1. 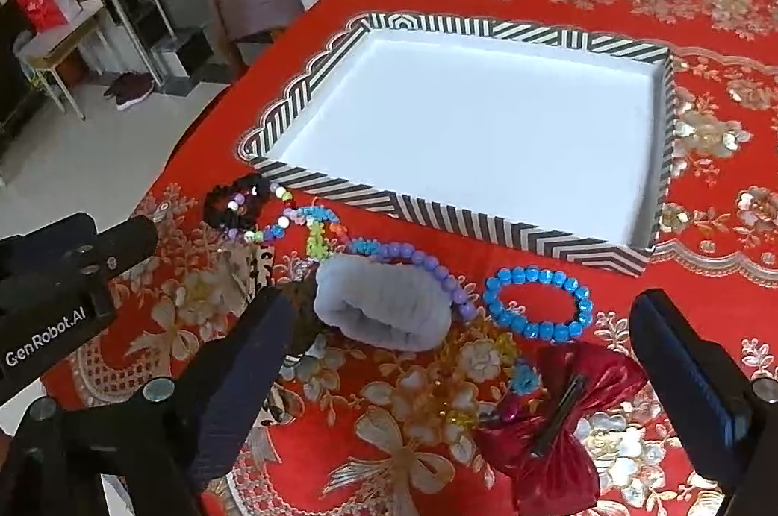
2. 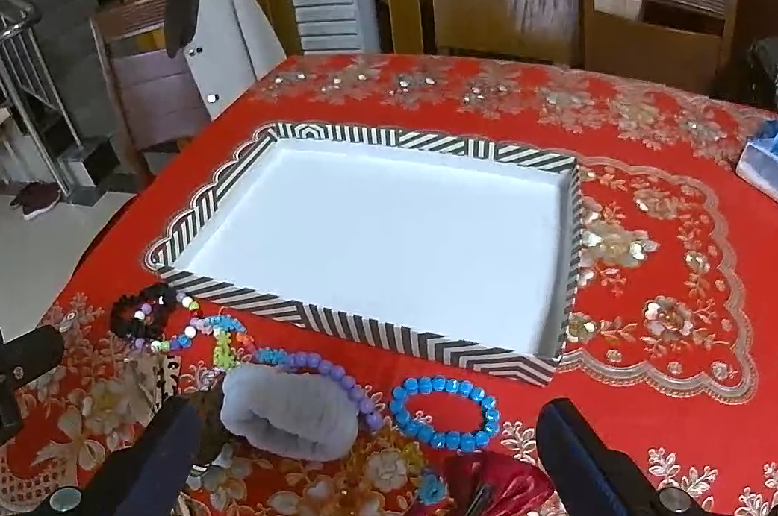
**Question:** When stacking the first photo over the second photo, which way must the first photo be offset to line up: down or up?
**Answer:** Down.

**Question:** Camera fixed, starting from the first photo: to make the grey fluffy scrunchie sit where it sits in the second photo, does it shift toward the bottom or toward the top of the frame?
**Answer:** Toward the bottom.

